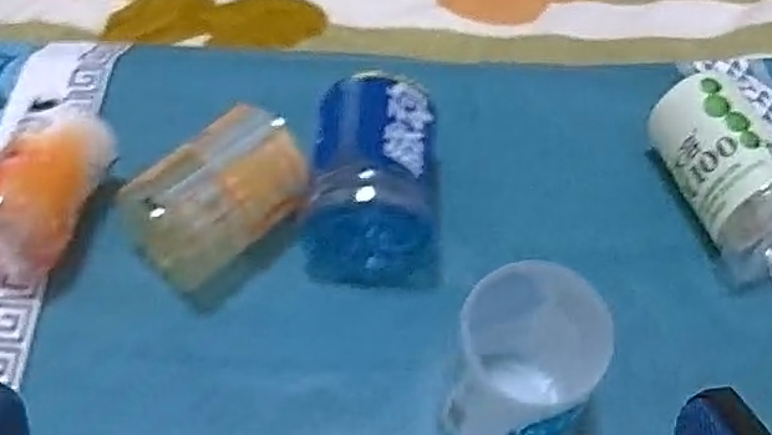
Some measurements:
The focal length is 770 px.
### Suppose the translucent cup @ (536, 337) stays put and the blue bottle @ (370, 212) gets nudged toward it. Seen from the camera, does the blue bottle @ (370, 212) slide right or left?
right

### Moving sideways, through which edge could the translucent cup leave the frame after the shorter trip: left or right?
right

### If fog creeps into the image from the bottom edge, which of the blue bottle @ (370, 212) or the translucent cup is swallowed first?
the translucent cup

